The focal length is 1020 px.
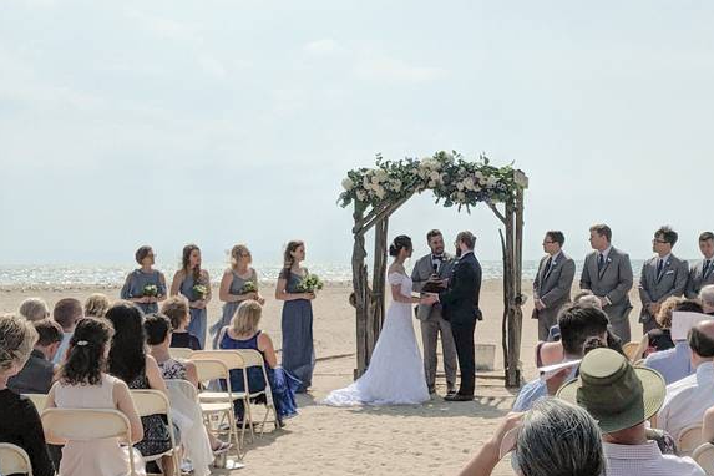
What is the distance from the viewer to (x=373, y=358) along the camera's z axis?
12.5 m

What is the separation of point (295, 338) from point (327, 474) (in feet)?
15.3

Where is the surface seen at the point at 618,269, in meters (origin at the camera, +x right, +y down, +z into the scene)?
(3.18, 0.38, 12.16)

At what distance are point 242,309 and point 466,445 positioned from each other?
2554 mm

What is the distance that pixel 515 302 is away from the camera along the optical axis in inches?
523

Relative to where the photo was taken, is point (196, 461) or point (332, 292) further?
point (332, 292)

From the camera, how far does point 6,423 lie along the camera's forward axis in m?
4.93

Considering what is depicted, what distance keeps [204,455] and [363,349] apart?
6.23m

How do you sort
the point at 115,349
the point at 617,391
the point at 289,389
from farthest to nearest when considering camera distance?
the point at 289,389, the point at 115,349, the point at 617,391

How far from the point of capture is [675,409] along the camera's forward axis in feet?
18.6

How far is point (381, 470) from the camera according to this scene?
8.20 m

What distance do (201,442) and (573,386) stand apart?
4459mm

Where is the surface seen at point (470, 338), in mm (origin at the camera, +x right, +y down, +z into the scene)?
(1385, 1225, 12323)

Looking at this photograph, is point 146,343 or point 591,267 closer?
point 146,343

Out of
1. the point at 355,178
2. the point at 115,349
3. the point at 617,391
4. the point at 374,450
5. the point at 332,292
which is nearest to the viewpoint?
the point at 617,391

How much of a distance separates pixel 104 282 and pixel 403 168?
60599mm

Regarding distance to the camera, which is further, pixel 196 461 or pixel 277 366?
pixel 277 366

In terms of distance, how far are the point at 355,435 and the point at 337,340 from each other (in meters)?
10.3

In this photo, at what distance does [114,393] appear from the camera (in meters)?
6.07

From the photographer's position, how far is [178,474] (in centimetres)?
705

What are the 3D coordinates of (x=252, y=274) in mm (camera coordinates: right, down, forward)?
(-1280, 457, 12638)

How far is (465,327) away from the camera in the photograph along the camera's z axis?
12326 millimetres

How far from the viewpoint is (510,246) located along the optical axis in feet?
44.9
